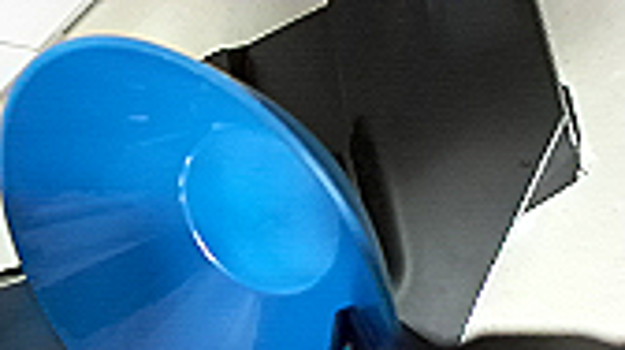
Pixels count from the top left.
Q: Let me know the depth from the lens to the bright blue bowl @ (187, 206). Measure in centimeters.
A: 19.2 centimeters.
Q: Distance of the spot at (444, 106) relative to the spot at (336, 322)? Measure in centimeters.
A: 34.4 centimeters.
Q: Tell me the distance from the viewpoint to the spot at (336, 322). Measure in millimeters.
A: 112 millimeters.
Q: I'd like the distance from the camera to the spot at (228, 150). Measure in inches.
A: 6.9 inches.
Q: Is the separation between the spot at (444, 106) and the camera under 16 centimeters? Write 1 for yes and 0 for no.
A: 0
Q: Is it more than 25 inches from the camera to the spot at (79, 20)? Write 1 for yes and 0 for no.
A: 1
